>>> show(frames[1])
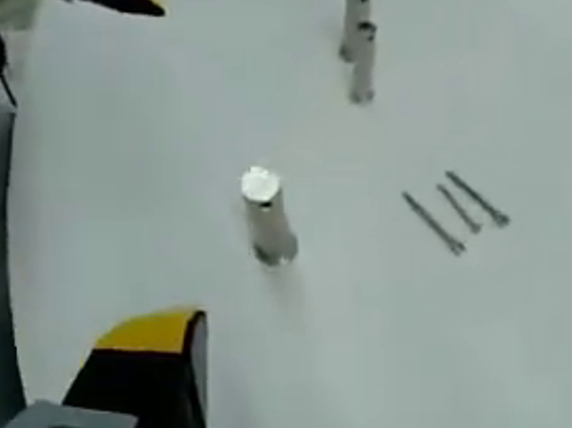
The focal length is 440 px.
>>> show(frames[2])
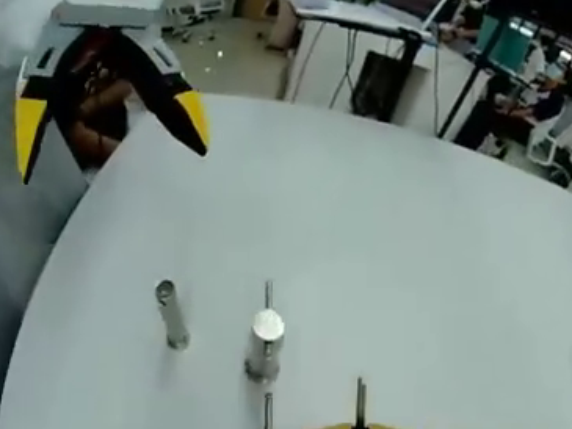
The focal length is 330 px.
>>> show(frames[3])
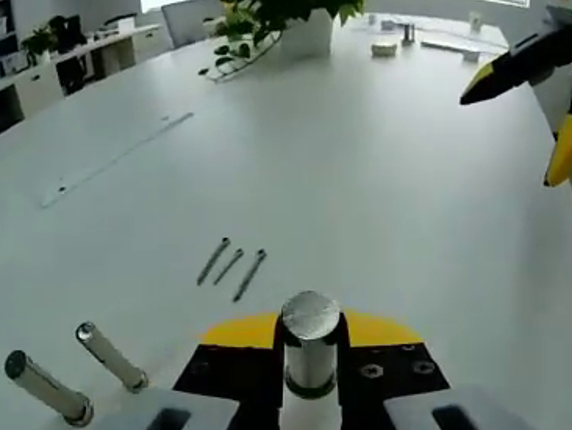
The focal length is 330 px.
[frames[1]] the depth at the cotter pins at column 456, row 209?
25.7cm.
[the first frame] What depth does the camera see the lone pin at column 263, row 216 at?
20.9cm.
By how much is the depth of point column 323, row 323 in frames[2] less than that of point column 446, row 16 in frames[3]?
151.4cm.
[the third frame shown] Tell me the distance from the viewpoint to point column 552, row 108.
165.3cm.
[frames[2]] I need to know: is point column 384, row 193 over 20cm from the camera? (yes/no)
Yes.
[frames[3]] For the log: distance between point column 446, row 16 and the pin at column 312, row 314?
240.3cm.
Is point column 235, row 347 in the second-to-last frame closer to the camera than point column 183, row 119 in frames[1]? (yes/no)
Yes.
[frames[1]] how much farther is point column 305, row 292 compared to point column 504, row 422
5.1cm.
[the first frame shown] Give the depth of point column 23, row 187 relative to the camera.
29.3cm.
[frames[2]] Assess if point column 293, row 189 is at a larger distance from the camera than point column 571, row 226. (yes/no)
No.
